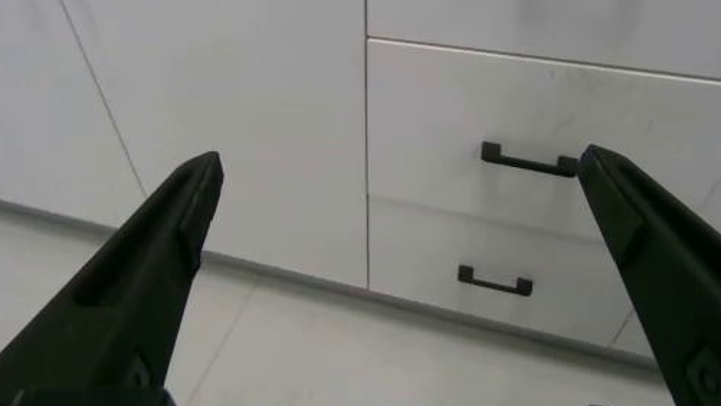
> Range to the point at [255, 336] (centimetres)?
Approximately 79.2 cm.
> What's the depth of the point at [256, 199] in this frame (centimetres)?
Close to 69.8 cm.
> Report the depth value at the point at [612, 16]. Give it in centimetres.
It's about 40.2 cm away.
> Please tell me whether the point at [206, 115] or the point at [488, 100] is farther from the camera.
The point at [206, 115] is more distant.
